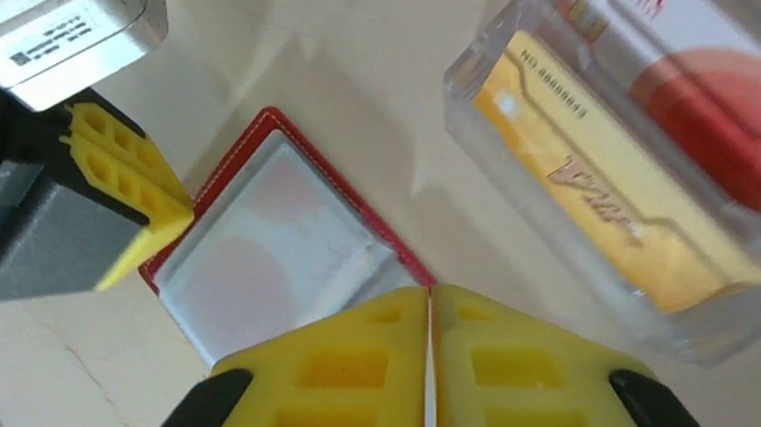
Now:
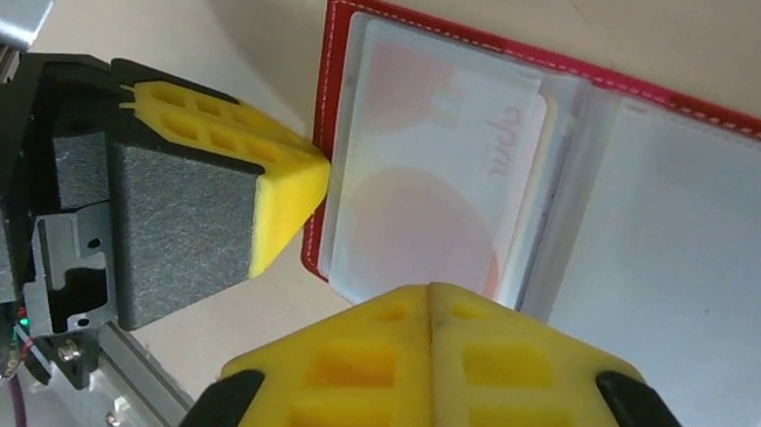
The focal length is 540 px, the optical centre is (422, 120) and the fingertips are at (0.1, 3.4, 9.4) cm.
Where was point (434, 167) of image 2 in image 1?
[280, 256]
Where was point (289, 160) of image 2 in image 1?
[166, 211]
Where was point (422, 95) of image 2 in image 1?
[295, 208]
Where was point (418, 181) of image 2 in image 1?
[264, 259]
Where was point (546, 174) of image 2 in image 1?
[347, 295]
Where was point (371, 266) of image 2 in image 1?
[198, 299]
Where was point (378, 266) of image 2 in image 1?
[203, 301]
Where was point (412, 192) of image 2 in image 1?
[257, 264]
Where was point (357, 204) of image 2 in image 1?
[211, 252]
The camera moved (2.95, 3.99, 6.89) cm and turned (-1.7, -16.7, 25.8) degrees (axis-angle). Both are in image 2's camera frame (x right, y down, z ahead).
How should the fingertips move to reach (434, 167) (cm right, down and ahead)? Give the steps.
Match in image 1: (280, 256)
Lens distortion: small
Without the rotation = (280, 256) rotated by (1.7, 16.7, -25.8) degrees = (503, 250)
Disparity in y = 250 − 167 = 83 px
Pixels from centre = 250 − 120 = 130 px
Depth = (focal length × move down − pixels from centre × move ahead) / disparity = (540 × 3.99 − 130 × 6.89) / 83 = (2154.6 − 895.7) / 83 = 1258.9 / 83 = 15.2 cm
Right of the camera = (x − centre x) × depth / focal length = (434 − 422) × 15.2 / 540 = 0.3 cm
Down from the camera = (y − centre y) × depth / focal length = (167 − 120) × 15.2 / 540 = 1.3 cm
Offset = (right, down, depth) − fingertips = (0.3, 1.3, 15.2) − (0.1, 3.4, 9.4) = (0.2, -2.1, 5.8) cm
Would closing now pinch that exact spot? no
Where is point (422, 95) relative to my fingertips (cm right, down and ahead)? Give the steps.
Match in image 1: (295, 208)
Lens distortion: small
Without the rotation = (295, 208) rotated by (1.7, 16.7, -25.8) degrees = (496, 202)
Disparity in y = 202 − 95 = 107 px
Pixels from centre = 202 − 120 = 82 px
Depth = (focal length × move down − pixels from centre × move ahead) / disparity = (540 × 3.99 − 82 × 6.89) / 107 = (2154.6 − 564.98) / 107 = 1589.62 / 107 = 14.9 cm
Right of the camera = (x − centre x) × depth / focal length = (422 − 422) × 14.9 / 540 = 0.0 cm
Down from the camera = (y − centre y) × depth / focal length = (95 − 120) × 14.9 / 540 = -0.7 cm
Offset = (right, down, depth) − fingertips = (0.0, -0.7, 14.9) − (0.1, 3.4, 9.4) = (-0.1, -4.1, 5.5) cm
Would closing now pinch that exact spot? no
